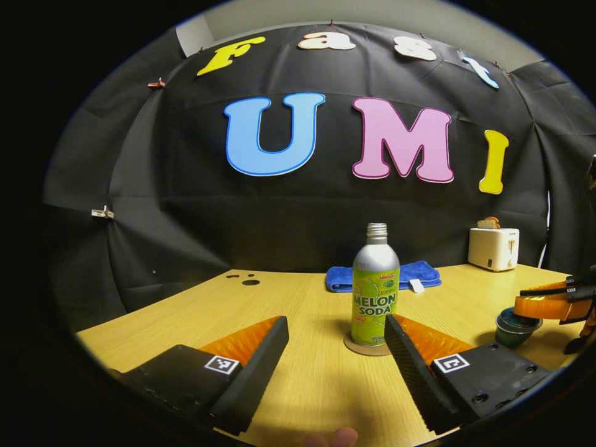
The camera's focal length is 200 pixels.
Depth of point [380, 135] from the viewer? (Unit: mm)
490
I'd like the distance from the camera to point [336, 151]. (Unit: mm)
520
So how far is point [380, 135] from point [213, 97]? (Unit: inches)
24.5
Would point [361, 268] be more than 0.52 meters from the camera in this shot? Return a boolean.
false
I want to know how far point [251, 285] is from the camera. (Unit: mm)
516
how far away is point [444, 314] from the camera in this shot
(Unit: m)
0.248
